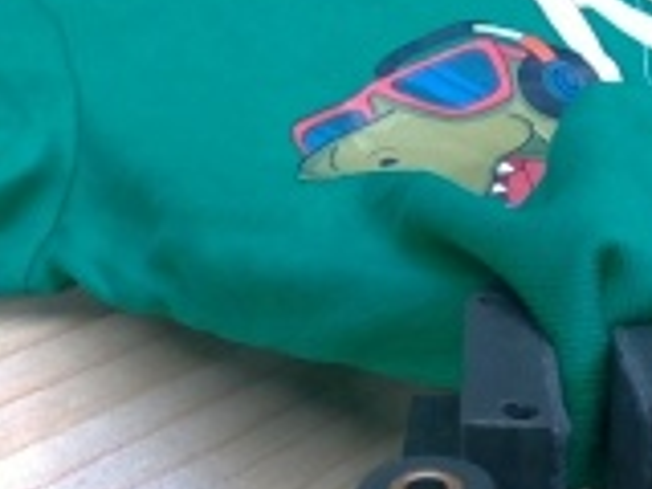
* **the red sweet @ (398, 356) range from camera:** Not in frame.
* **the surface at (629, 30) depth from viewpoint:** 27.8 centimeters.
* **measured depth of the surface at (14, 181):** 20.7 centimeters.
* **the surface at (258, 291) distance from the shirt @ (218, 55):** 10.9 centimeters.
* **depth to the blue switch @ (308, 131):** Not in this picture.
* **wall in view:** Nope.
